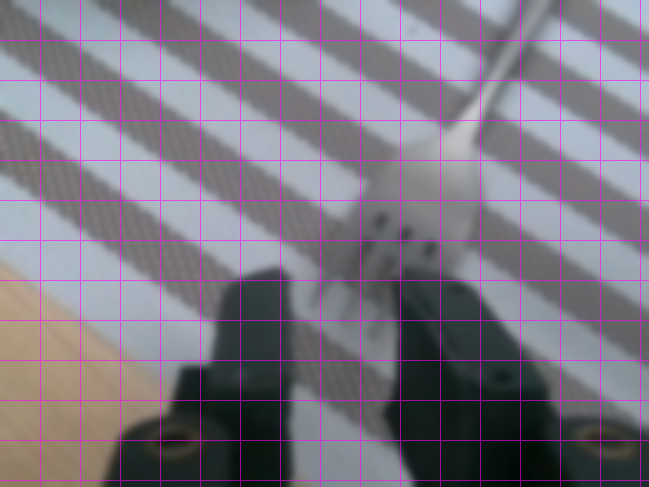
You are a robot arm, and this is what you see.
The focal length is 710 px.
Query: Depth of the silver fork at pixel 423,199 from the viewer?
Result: 153mm
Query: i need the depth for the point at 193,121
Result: 155mm
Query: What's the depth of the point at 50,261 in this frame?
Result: 138mm
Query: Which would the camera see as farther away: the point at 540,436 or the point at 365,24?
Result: the point at 365,24
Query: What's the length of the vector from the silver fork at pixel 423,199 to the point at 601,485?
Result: 95mm
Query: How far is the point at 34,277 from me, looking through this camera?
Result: 136mm
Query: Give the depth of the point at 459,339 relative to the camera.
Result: 83mm
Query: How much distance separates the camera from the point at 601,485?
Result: 64mm
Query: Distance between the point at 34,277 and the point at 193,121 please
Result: 48mm
